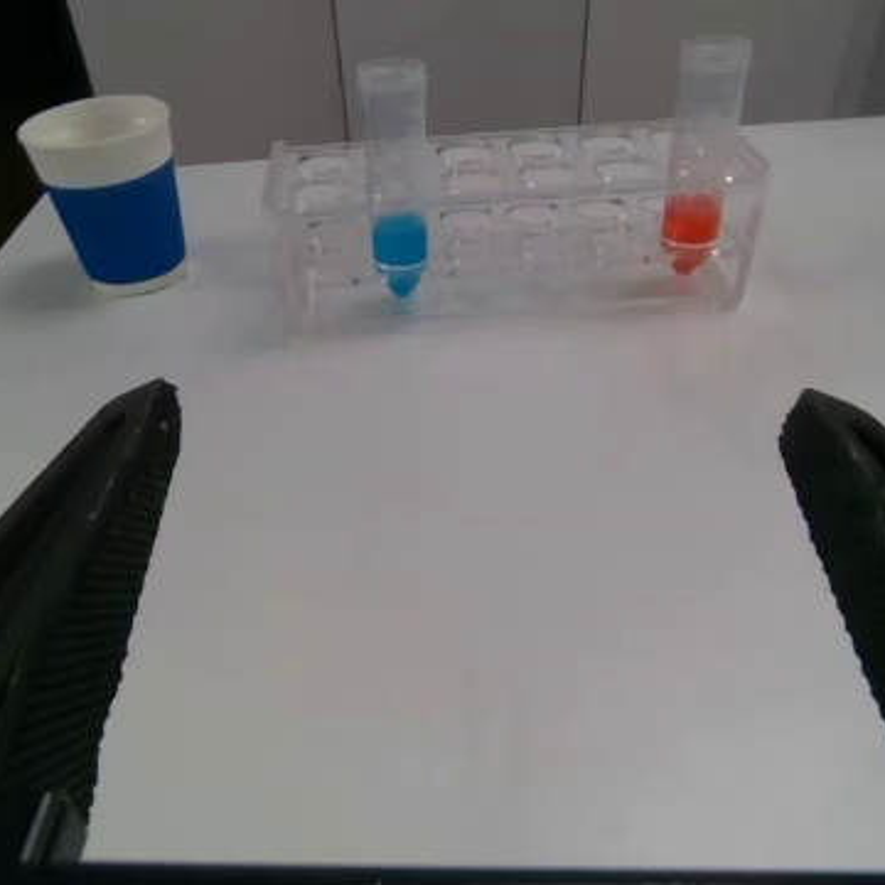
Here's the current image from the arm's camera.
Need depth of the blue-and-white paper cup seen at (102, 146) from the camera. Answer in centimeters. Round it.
It's 39 cm away.
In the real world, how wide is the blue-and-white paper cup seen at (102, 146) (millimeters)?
Around 62 mm across.
